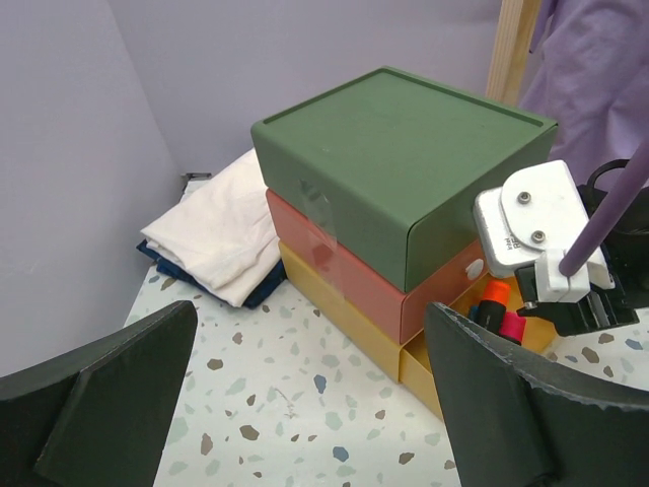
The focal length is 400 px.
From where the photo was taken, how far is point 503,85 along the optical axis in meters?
0.421

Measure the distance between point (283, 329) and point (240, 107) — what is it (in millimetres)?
403

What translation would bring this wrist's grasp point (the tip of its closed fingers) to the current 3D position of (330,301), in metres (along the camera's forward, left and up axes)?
(0.288, -0.007, -0.036)

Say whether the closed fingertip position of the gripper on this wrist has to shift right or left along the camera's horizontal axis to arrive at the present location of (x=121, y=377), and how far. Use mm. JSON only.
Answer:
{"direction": "left", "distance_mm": 42}

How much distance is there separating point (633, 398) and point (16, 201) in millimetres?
494

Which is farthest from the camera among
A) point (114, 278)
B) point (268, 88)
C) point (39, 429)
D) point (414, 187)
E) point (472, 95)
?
point (268, 88)

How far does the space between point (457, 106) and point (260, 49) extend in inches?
14.85

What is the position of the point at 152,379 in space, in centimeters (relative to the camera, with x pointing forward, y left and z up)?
(11.1, 5.1, -3.8)

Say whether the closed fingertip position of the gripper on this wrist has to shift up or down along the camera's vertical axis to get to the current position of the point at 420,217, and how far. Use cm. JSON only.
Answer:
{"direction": "up", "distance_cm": 4.3}

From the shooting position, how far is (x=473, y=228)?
1.047ft

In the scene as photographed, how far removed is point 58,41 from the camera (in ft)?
1.515

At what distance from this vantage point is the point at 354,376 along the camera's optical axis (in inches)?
16.45

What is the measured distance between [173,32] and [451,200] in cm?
53.7

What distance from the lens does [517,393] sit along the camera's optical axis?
7.8cm

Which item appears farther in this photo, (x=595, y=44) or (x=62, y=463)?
(x=595, y=44)

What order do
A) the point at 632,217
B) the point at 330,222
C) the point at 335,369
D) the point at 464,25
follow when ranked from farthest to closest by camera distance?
the point at 464,25 → the point at 335,369 → the point at 330,222 → the point at 632,217

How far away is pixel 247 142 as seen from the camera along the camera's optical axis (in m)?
0.716

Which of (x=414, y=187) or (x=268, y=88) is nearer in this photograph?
(x=414, y=187)

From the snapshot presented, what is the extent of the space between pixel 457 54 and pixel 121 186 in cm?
54.7

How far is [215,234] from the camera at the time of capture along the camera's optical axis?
548 mm

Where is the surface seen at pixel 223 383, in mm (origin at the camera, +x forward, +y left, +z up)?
(426, 116, -147)

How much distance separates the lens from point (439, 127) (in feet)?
1.112

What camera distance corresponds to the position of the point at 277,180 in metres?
0.379

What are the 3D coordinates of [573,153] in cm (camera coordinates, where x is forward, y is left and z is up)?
(50.7, -31.4, 12.1)

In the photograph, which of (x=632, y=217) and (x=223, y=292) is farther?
(x=223, y=292)

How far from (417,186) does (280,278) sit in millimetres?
276

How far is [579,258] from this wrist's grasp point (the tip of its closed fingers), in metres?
0.111
